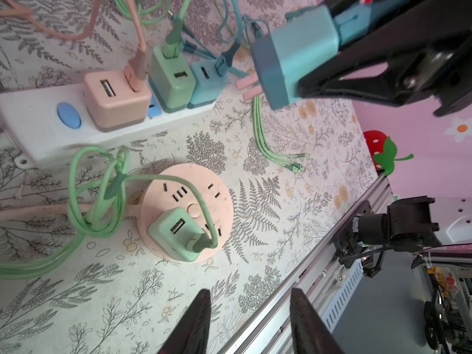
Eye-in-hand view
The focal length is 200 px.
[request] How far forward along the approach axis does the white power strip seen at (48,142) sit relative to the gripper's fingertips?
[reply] 9.2 centimeters.
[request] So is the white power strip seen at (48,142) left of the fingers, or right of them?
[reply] Left.
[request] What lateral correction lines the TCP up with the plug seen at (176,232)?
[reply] Left: 5.8 centimeters.
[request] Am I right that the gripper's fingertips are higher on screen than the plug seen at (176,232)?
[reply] No.
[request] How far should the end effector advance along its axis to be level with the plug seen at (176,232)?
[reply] 6.3 centimeters.
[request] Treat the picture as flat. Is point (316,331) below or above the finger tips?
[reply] Below.
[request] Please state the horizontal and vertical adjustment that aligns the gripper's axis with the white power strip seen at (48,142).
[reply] Left: 15.5 centimeters; up: 4.8 centimeters.
